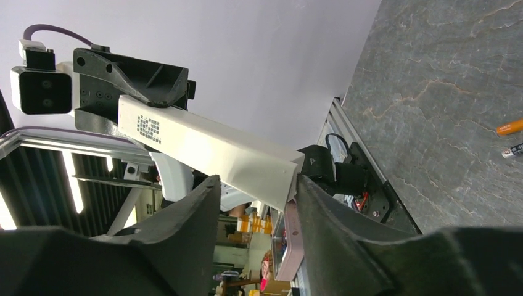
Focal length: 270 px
Q: What is the lateral distance, with direction, from the gripper tips to the orange battery? Tell me briefly.
A: For the orange battery: 0.253 m to the right.
Q: Along the gripper's forward direction, how far do the fingertips have left to the orange battery? Tell me briefly.
A: It's 0.102 m.
